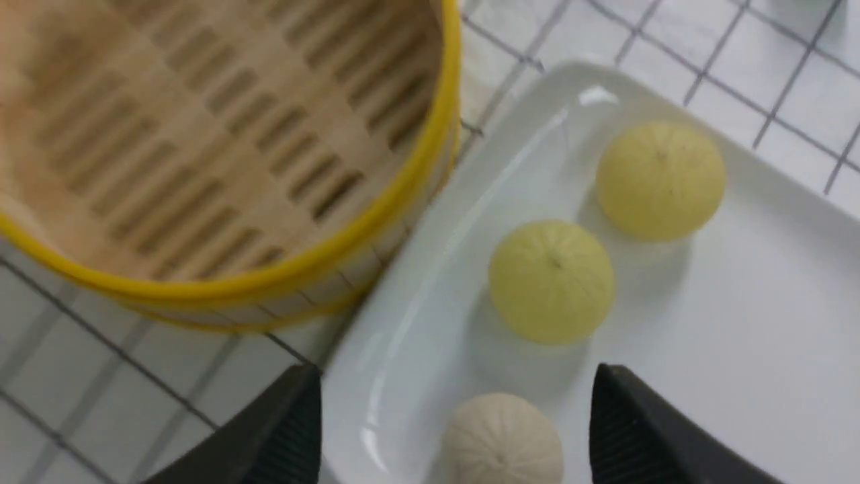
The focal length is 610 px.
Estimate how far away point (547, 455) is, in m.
0.23
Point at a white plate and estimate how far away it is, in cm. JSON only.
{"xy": [729, 327], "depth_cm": 28.0}
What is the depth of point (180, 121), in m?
0.28
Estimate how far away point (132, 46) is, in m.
0.28
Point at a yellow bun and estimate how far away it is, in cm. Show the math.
Pixel: (661, 172)
Edge pixels: (596, 181), (725, 181)
Span in the image = 725 − 596 = 129 px
Physical span ≈ 5.5 cm
Depth = focal length × physical span ÷ span in the image = 610 × 5.5 ÷ 129 = 26.0 cm
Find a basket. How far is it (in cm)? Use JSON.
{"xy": [231, 128], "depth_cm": 27.8}
